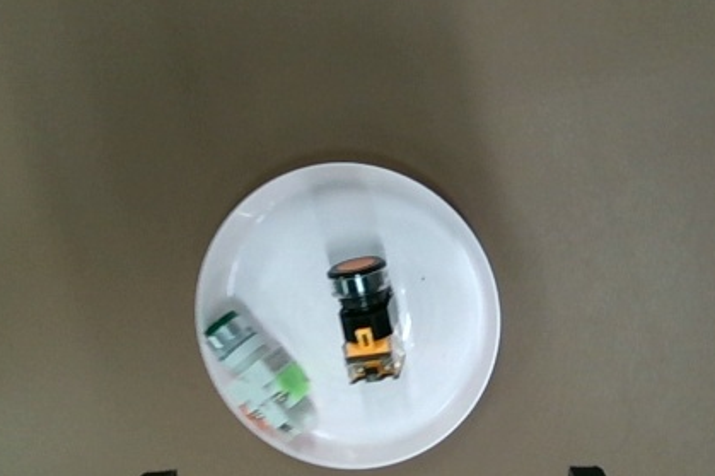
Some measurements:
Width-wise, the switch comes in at 28 millimeters.
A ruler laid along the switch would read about 71 millimeters.
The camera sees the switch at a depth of 372 millimeters.
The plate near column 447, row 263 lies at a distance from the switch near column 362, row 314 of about 60 millimeters.
